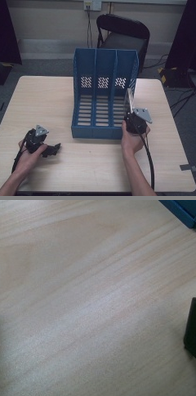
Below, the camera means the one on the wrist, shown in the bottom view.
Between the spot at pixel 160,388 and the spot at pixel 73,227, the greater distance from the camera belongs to the spot at pixel 73,227.
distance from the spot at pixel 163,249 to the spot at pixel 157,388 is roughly 3.0 in
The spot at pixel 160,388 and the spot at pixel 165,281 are 2.1 in apart.
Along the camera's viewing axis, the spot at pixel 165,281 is 4.6 in out.
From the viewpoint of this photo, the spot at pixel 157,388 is 3.7 in away.
